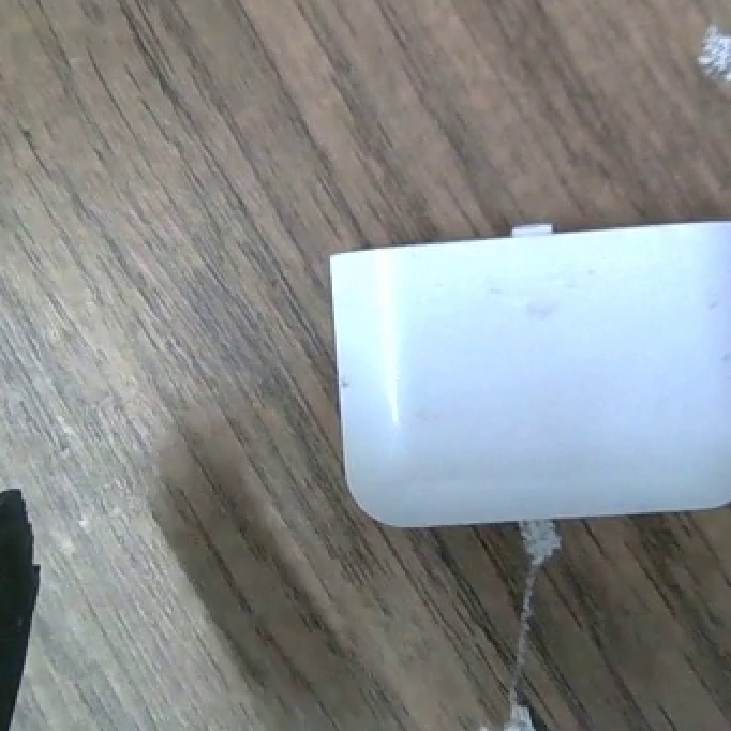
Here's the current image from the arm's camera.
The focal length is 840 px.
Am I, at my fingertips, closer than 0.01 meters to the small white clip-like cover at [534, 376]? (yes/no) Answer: no
